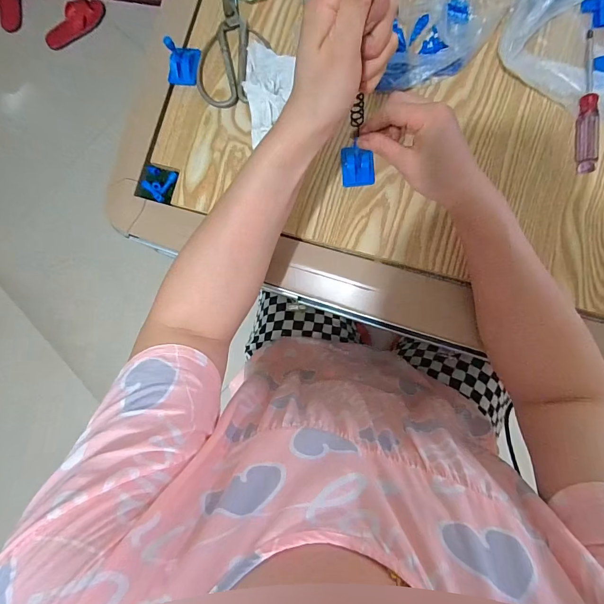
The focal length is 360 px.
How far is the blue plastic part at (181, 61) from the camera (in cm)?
41.8
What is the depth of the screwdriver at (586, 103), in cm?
36.1
